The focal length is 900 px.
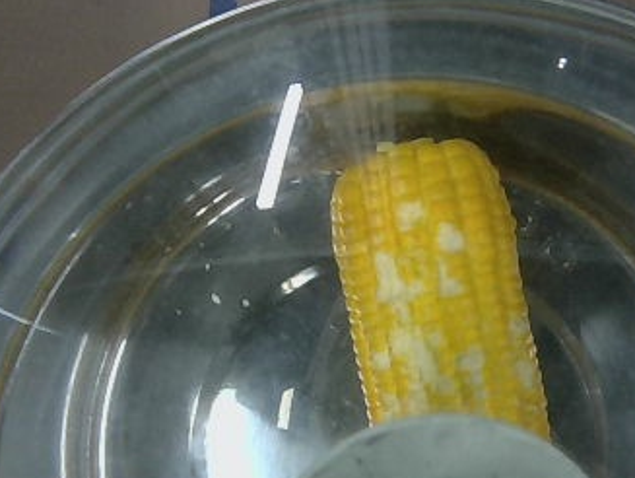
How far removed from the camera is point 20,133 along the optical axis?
336 millimetres

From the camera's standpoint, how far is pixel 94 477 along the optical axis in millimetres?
260

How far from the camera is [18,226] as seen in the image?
0.659ft

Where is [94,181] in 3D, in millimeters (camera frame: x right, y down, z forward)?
(-49, -13, 205)

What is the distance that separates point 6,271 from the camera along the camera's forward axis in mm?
204

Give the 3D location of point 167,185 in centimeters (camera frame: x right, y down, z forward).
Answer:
(-3.6, -1.3, 22.1)

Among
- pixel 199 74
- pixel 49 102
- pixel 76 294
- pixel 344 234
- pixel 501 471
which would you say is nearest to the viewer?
pixel 501 471

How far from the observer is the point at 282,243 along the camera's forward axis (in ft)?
0.919

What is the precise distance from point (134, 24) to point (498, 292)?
17.7 centimetres

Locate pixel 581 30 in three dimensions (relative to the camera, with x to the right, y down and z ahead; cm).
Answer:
(5.8, -4.6, 19.8)

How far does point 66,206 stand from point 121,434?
0.091m

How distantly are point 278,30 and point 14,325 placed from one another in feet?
0.293

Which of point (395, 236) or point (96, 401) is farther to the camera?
point (96, 401)

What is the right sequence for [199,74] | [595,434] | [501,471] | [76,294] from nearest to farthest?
[501,471]
[199,74]
[76,294]
[595,434]

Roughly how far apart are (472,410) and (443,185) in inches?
2.32

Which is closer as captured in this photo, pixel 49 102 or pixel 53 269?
pixel 53 269

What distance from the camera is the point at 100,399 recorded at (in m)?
0.261

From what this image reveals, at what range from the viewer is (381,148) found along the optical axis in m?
0.239

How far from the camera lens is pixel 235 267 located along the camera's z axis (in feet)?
0.918

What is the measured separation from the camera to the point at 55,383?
231 mm

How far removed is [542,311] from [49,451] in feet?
0.501

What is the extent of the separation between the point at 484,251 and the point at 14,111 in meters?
0.190

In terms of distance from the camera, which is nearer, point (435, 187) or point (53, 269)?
point (53, 269)
